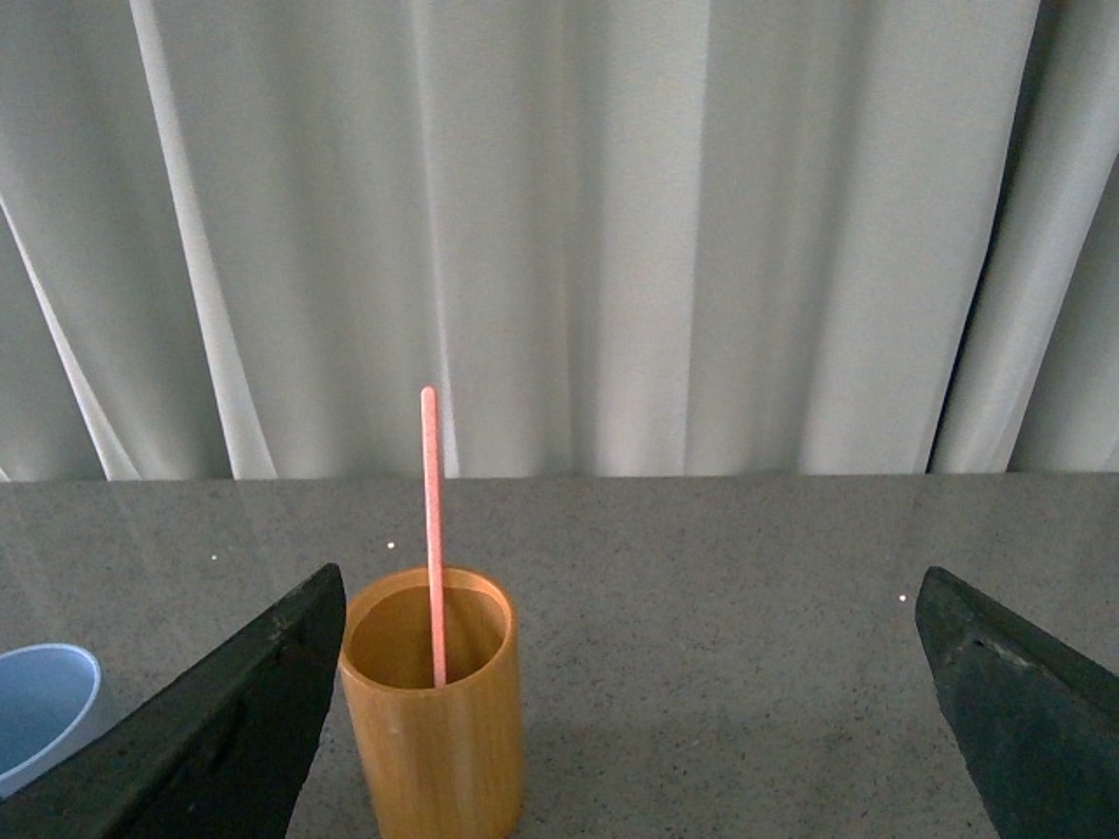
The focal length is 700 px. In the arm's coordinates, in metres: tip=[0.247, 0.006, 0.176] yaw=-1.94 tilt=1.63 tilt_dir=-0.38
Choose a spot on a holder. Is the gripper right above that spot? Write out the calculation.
Holder: pixel (432, 714)
Spot straight below the gripper: below the image
Error right in the image ≈ -0.065 m
Error up in the image ≈ 0.121 m
Image right, in the arm's axes = (cos(yaw), sin(yaw)) = (cos(-1.94), sin(-1.94)) = (-0.361, -0.933)
Image up, in the arm's axes = (-sin(yaw), cos(yaw)) = (0.933, -0.361)
Move = error right × image right + error up × image up = -0.065 × (-0.361, -0.933) + 0.121 × (0.933, -0.361) = (0.136, 0.017) m
New position = tip + move = (0.247, 0.006) + (0.136, 0.017) = (0.383, 0.023) m
Distance to move = √(0.136² + 0.017²) = 0.137 m
Lined up (within 0.02 m)? 0.137 ≥ 0.02, so no
